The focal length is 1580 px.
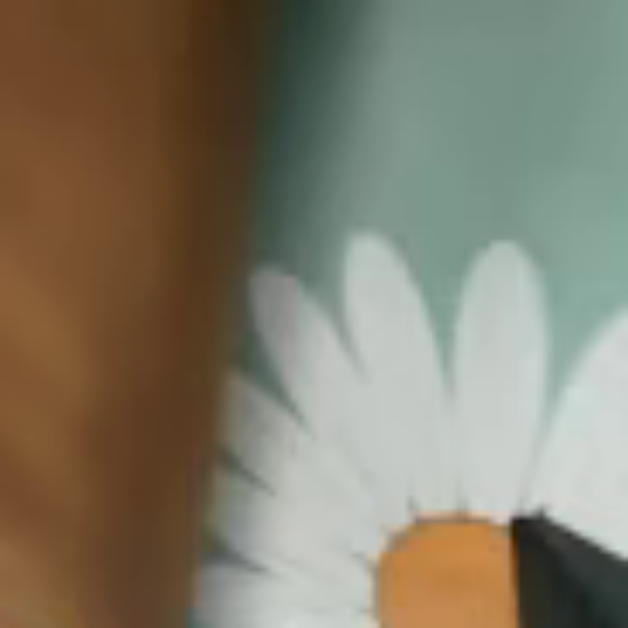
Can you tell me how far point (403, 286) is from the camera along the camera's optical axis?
231 mm

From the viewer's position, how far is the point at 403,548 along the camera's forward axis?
0.249 metres

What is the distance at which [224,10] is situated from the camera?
207 millimetres

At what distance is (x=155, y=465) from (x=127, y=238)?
0.041 meters

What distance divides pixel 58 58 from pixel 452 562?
0.096 meters

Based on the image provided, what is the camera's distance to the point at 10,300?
246 mm

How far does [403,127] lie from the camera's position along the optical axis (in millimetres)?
221

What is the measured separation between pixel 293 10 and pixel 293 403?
64mm

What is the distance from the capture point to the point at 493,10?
207 millimetres

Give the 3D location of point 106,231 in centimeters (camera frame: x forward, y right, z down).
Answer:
(22.8, -3.0, -1.2)

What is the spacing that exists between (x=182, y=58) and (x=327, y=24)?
0.080 feet

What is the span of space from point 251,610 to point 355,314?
0.216 feet

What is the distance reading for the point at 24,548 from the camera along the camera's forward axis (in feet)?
0.878

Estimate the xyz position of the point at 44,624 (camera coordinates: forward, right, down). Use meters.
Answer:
(0.280, -0.048, 0.055)

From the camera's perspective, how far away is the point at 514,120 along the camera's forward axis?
8.28 inches

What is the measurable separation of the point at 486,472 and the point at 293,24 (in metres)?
0.071

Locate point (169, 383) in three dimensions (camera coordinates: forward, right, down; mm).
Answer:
(240, -22, 10)

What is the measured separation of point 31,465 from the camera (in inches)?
10.15
